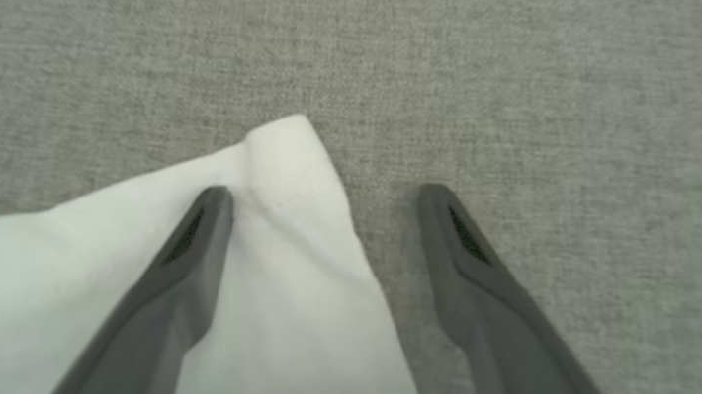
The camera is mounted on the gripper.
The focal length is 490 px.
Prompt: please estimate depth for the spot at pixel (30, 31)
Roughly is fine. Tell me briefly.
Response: Approximately 10 cm.

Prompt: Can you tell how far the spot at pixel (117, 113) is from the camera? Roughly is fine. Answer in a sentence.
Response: I'd say 9 cm.

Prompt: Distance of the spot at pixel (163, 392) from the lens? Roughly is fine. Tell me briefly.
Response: Estimated at 7 cm.

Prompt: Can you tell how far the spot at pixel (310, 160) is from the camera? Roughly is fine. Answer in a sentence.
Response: That's 10 cm.

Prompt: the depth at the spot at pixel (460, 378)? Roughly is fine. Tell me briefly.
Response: Estimated at 9 cm.

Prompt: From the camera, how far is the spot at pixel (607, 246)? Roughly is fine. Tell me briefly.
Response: About 10 cm from the camera.

